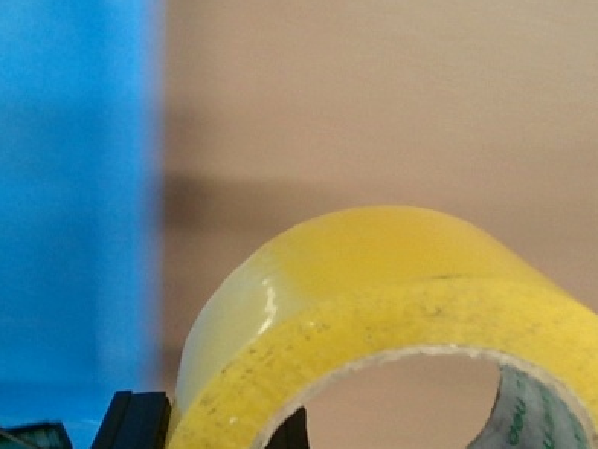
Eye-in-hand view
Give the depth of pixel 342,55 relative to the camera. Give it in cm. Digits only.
27.5
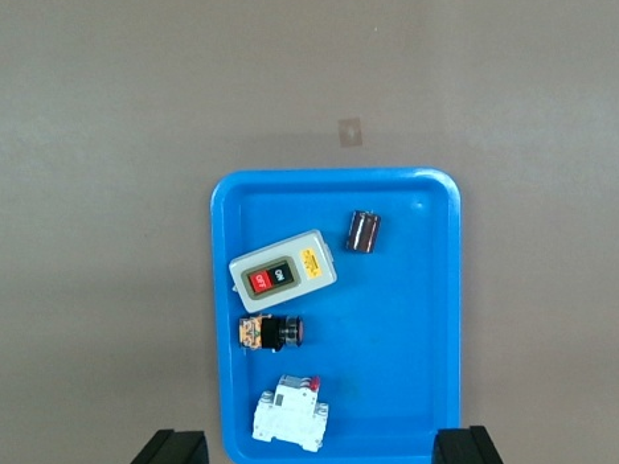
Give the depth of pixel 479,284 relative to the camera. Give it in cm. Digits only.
56.1
